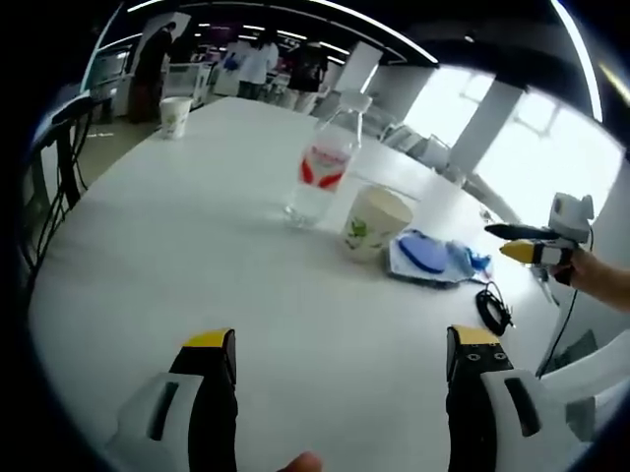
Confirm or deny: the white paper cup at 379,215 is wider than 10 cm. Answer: no
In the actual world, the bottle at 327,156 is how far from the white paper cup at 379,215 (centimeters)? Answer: Roughly 8.1 cm.
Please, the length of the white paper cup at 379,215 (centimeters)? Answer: It's 9.4 cm long.
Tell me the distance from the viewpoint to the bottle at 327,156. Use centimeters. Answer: Around 19.9 cm.
